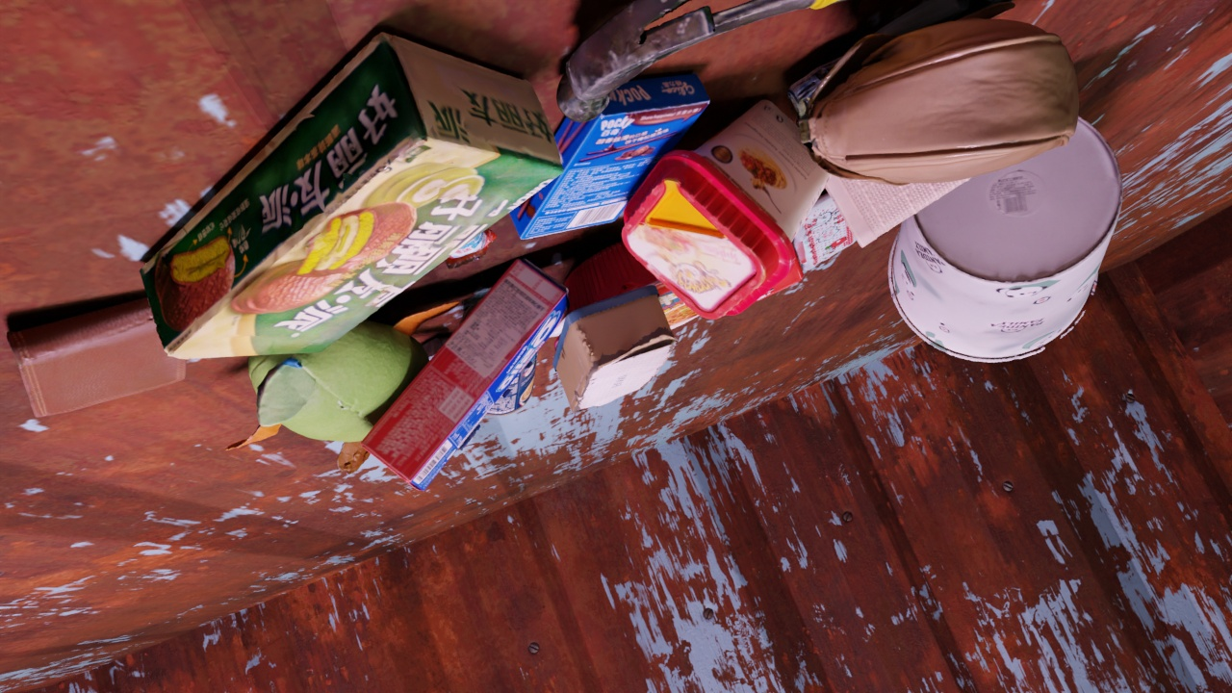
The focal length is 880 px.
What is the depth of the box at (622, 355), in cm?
79.9
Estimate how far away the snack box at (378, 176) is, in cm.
50.5
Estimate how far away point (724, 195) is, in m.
0.58
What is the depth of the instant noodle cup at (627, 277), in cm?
86.4
